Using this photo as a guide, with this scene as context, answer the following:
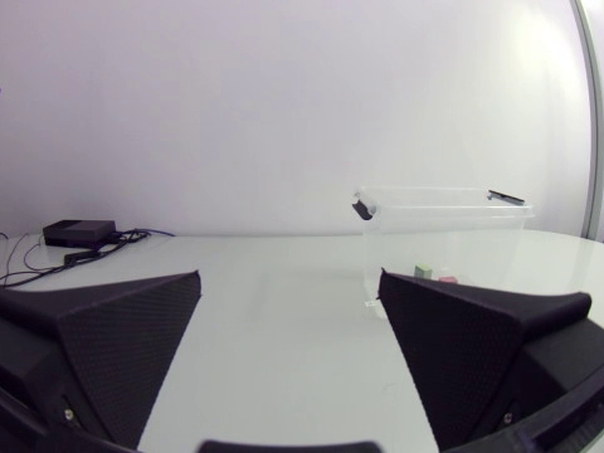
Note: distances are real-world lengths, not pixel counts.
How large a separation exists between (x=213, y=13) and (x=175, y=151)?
0.418 meters

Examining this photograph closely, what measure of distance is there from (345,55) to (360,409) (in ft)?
2.538

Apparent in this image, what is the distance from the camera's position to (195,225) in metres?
0.791

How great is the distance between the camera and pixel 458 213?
342 mm

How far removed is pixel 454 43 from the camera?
657 mm

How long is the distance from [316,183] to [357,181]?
0.117 m

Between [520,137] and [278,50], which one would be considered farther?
[520,137]

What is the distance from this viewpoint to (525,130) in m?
0.750

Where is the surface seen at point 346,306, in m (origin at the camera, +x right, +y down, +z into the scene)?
(0.073, 0.131, 0.450)

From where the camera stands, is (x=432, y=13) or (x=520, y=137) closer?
(x=432, y=13)

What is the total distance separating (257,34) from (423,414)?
2.797 feet

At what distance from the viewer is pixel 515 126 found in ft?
2.444

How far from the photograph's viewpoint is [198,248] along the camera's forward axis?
69.7cm

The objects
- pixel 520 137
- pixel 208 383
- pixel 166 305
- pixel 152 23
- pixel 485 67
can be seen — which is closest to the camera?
pixel 166 305

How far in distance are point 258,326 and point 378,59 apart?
0.719 m

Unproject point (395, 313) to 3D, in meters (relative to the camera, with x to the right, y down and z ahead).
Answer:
(0.034, 0.032, 0.095)

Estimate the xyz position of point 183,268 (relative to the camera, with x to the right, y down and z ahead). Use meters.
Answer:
(-0.257, 0.095, 0.578)

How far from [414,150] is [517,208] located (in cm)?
46.2

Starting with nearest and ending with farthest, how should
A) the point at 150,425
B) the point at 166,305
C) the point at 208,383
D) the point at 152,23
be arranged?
the point at 166,305
the point at 150,425
the point at 208,383
the point at 152,23

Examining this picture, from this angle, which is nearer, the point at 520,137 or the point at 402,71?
the point at 402,71

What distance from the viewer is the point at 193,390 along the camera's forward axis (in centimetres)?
26.3

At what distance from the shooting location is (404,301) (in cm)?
8.9

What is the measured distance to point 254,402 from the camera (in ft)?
0.846
